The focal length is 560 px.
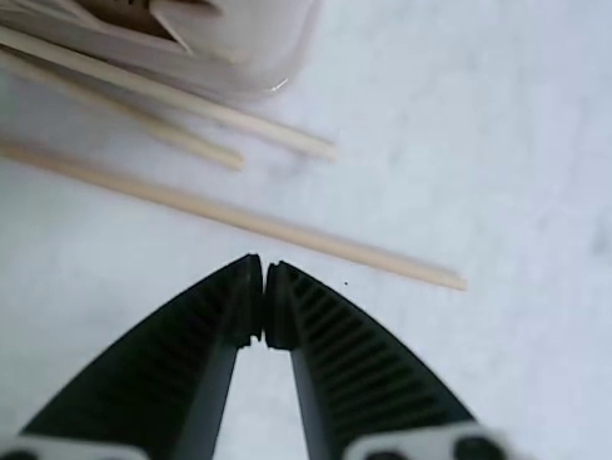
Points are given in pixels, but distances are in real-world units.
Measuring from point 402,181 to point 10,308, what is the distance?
0.15m

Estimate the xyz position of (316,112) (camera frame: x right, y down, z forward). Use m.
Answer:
(0.004, -0.042, 0.199)

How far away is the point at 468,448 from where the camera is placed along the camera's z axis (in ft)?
0.26

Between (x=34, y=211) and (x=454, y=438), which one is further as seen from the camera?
(x=34, y=211)

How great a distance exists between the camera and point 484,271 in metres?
0.21

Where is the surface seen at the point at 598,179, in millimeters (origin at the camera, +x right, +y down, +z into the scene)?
(107, -18, 207)

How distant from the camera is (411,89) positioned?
0.656 feet

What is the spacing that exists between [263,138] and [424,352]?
0.10 metres

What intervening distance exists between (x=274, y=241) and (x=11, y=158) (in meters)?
0.10

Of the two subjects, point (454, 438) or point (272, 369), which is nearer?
point (454, 438)

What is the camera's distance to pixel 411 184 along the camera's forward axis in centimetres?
20.3

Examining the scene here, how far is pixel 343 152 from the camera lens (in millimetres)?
201

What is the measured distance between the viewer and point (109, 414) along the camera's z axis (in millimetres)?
87

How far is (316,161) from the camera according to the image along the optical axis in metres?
0.20

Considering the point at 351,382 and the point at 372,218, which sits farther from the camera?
the point at 372,218

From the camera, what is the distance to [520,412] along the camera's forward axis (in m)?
0.22

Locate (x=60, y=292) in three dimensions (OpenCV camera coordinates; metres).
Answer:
(-0.087, 0.022, 0.200)

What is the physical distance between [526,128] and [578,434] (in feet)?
0.38

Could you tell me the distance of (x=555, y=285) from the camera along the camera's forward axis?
0.692 ft

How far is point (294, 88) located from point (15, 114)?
0.10 meters

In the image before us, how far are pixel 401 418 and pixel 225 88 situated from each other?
5.34 inches
